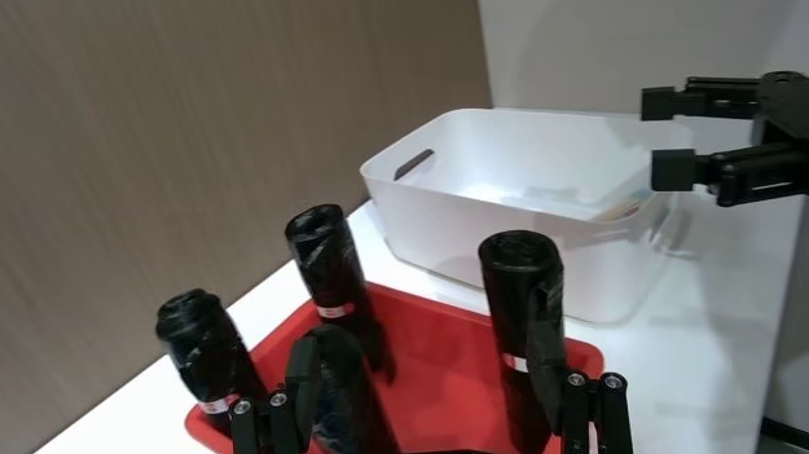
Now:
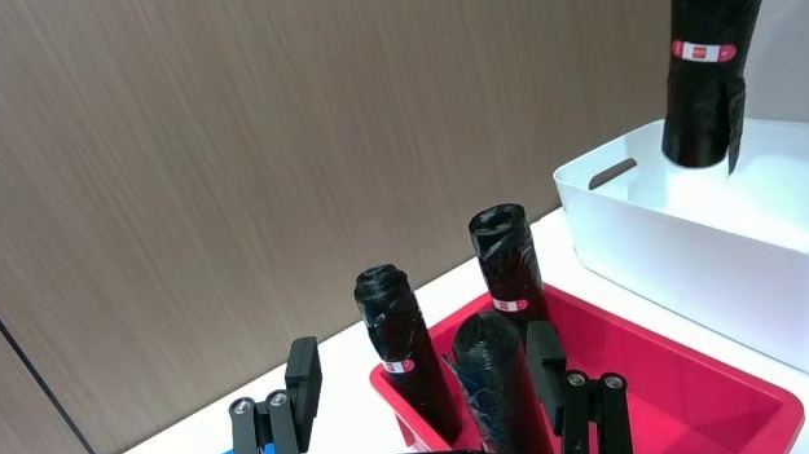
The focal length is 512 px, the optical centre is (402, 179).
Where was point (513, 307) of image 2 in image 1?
[340, 312]
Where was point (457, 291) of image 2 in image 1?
[274, 306]
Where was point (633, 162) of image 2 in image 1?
[430, 152]
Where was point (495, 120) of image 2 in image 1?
[295, 119]
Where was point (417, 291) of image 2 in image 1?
[230, 313]
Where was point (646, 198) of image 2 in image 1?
[447, 184]
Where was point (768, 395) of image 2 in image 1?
[577, 351]
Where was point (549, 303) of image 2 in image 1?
[374, 301]
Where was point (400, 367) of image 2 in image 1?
[223, 406]
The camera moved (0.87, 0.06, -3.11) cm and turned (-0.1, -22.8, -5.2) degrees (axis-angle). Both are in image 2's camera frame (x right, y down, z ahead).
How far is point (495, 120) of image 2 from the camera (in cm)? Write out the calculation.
In image 1: (295, 119)
Lens distortion: small
With the camera's turn undone = (295, 119) rotated by (0.1, 22.8, 5.2) degrees = (507, 118)
Parallax in x = 507 - 495 = 12 px
Pixels from centre = 507 - 402 = 105 px
Depth = (focal length · move right - pixels from centre · move ahead) / parallax = (512 · 0.87 - 105 · (-3.11)) / 12 = (445.44 - (-326.55)) / 12 = 771.99 / 12 = 64.3 cm
